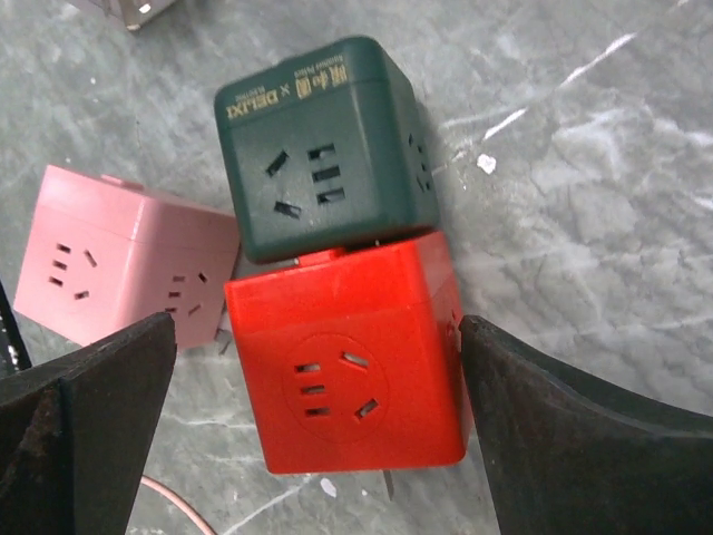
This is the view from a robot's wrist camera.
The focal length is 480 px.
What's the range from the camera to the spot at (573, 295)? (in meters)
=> Maybe 0.169 m.
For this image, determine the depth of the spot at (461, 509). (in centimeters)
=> Around 18.0 cm.
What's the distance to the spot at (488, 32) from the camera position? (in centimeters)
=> Somewhere near 18.0 cm.
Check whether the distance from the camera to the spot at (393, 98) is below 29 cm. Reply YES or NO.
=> YES.
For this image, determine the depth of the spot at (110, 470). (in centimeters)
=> 10.6 cm from the camera.
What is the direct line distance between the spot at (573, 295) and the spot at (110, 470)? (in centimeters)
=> About 14.8 cm.
